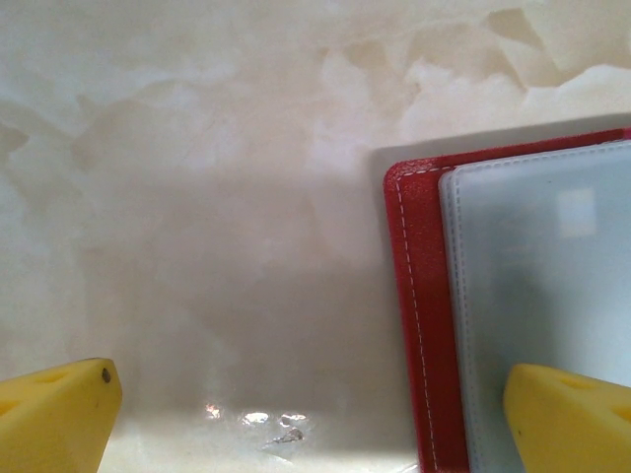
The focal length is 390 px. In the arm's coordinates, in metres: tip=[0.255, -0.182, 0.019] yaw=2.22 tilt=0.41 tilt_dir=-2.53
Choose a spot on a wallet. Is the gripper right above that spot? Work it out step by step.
Wallet: at (476, 312)
Where the gripper would land: (311, 366)
Offset right in the picture ≈ 0.040 m
Offset up in the picture ≈ 0.016 m
Picture right, in the arm's axes = (cos(yaw), sin(yaw)) = (cos(2.22), sin(2.22)) = (-0.605, 0.797)
Picture up, in the arm's axes = (-sin(yaw), cos(yaw)) = (-0.797, -0.605)
Move = offset right * picture right + offset up * picture up = 0.040 * (-0.605, 0.797) + 0.016 * (-0.797, -0.605) = (-0.037, 0.022) m
Target = tip + move = (0.255, -0.182) + (-0.037, 0.022) = (0.218, -0.160) m
Distance to move = sqrt((-0.037)^2 + 0.022^2) = 0.043 m
Lined up (within 0.02 m)? 0.043 >= 0.02, so no
